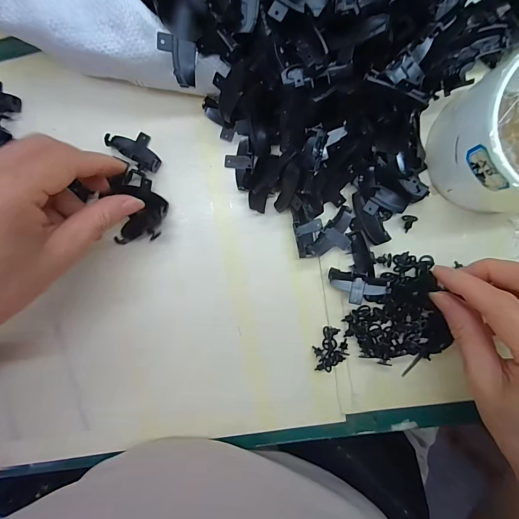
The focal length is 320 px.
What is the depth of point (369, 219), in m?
0.23
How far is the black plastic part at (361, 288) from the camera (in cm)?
23.6
